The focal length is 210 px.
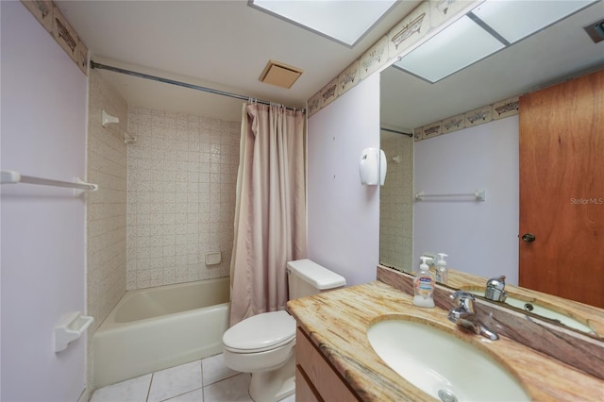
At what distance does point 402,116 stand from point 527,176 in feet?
1.93

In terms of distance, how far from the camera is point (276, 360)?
3.92 feet

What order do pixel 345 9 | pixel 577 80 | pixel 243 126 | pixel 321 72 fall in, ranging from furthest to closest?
1. pixel 243 126
2. pixel 321 72
3. pixel 345 9
4. pixel 577 80

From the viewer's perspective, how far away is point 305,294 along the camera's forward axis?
1471 millimetres

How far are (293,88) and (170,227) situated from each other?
1768 millimetres

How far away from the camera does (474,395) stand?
1.84 feet

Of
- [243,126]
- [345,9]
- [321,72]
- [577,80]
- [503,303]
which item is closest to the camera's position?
[577,80]

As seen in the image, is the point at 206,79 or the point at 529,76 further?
the point at 206,79

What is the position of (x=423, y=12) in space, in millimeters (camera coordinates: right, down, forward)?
(545, -846, 941)

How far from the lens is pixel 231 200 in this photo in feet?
7.68

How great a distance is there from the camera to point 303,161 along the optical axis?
1.87 meters

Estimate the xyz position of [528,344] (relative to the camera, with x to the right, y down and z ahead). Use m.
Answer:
(0.65, 0.41, 0.60)

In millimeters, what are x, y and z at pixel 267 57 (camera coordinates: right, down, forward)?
(-210, -879, 1280)

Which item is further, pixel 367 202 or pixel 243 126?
pixel 243 126

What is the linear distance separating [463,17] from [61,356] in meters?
2.33

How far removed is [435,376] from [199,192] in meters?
2.26

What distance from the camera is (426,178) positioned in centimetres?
101

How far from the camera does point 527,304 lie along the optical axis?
0.67 metres

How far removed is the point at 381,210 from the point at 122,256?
2.18 m

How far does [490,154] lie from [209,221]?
227cm

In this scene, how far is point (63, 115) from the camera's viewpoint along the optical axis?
103 centimetres

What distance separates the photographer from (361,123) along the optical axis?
129cm

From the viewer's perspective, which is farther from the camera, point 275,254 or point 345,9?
point 275,254
